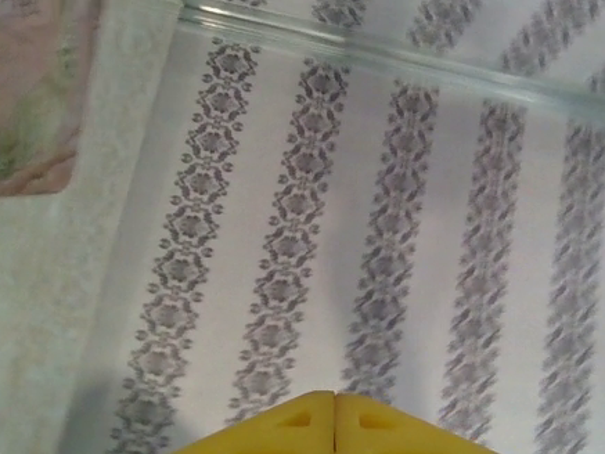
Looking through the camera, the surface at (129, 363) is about 68.6 cm away.
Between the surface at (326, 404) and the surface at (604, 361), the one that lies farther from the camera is the surface at (604, 361).
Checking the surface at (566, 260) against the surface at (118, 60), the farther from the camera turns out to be the surface at (566, 260).
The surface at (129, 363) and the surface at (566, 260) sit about 60.7 cm from each other.
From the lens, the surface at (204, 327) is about 70.3 cm away.
